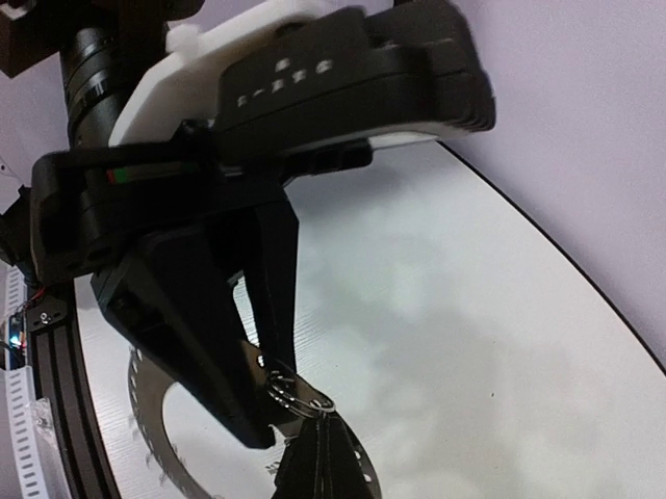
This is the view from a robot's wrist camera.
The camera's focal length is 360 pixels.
i need the depth for the point at (622, 152)
A: 38.1 cm
B: 19.5 cm
-> A: 38.1 cm
i need the depth for the point at (532, 172)
A: 120.2 cm
B: 263.2 cm
C: 54.9 cm
D: 576.3 cm
-> C: 54.9 cm
i need the depth for the point at (581, 462)
A: 14.1 cm
B: 60.8 cm
C: 29.3 cm
-> C: 29.3 cm
i need the depth for the point at (526, 278)
A: 99.2 cm
B: 47.3 cm
-> B: 47.3 cm
i need the depth for the point at (283, 231)
A: 12.1 cm
B: 5.7 cm
-> A: 12.1 cm
